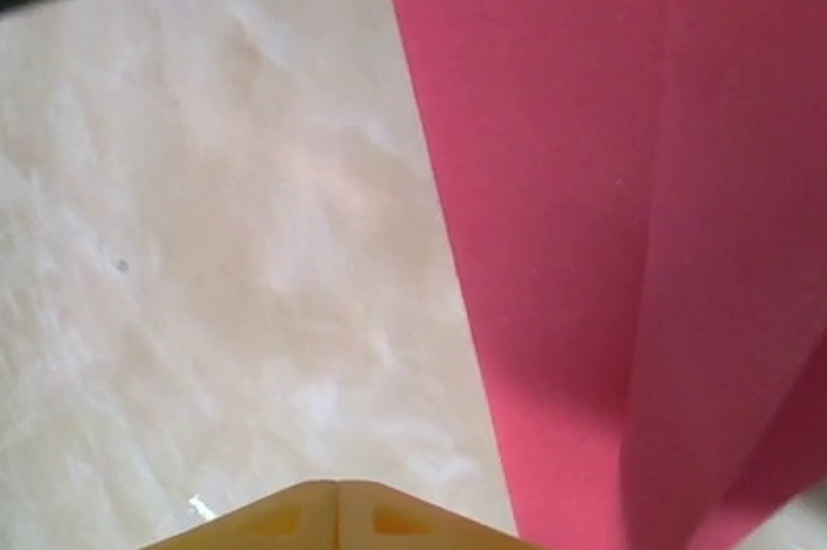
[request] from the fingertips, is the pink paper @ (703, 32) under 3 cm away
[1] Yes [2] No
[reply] [2]
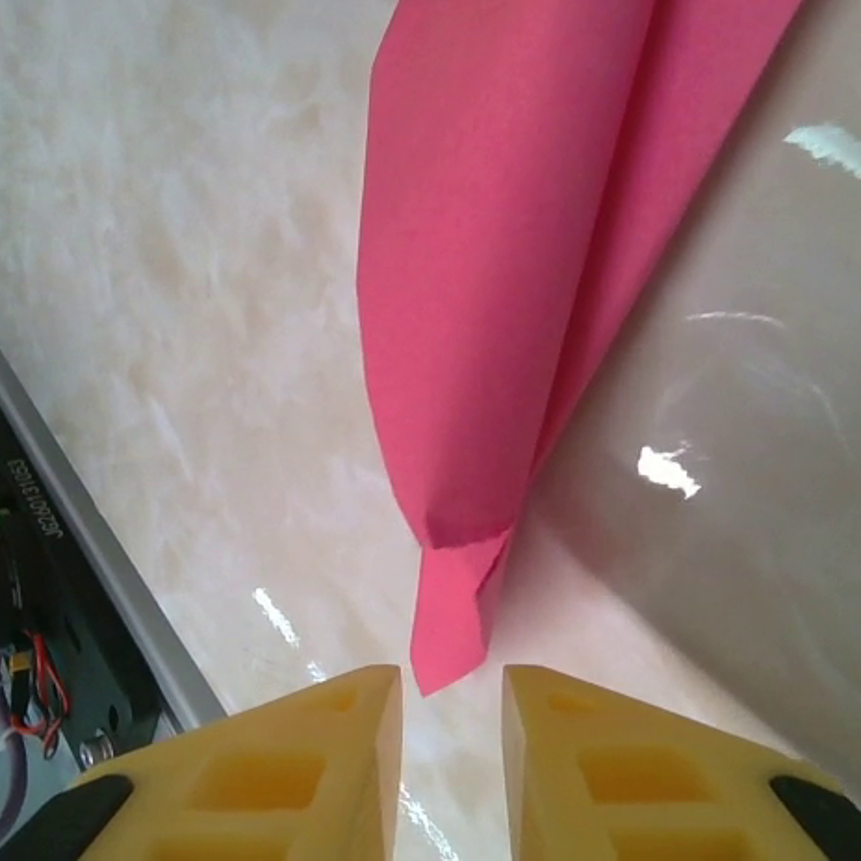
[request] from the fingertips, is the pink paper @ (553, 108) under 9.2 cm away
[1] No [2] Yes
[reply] [2]
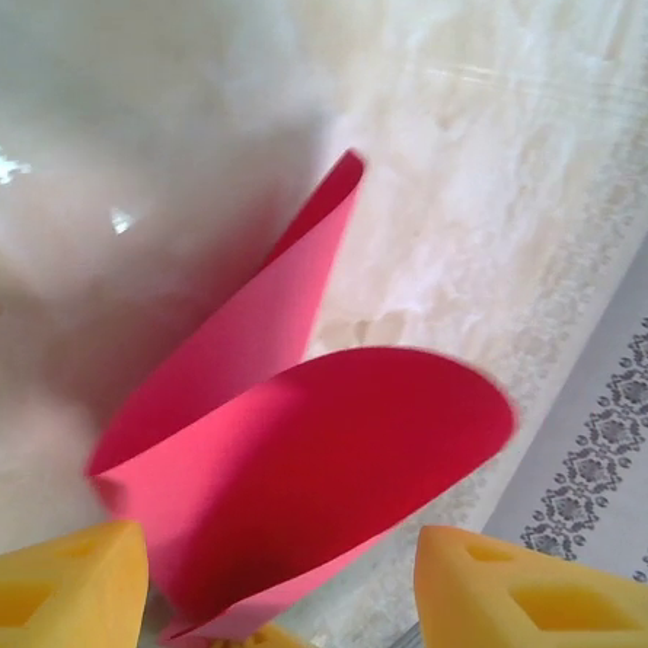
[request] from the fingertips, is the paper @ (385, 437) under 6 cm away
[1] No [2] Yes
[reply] [2]
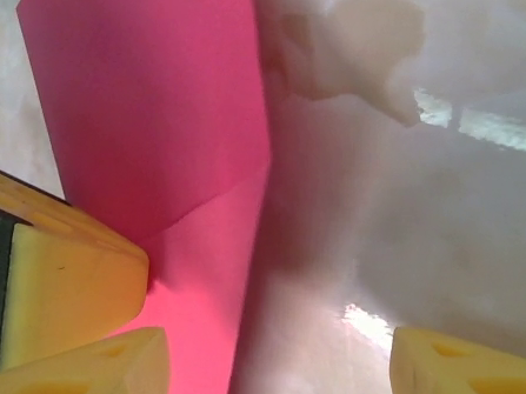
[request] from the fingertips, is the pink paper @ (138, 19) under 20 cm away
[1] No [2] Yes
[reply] [2]
